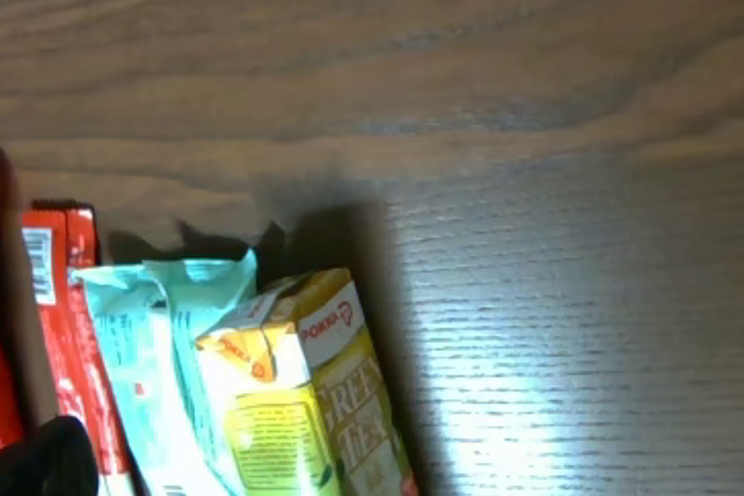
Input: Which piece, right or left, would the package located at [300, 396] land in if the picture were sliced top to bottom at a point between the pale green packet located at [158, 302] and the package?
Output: right
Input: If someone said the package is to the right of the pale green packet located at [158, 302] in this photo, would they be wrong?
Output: no
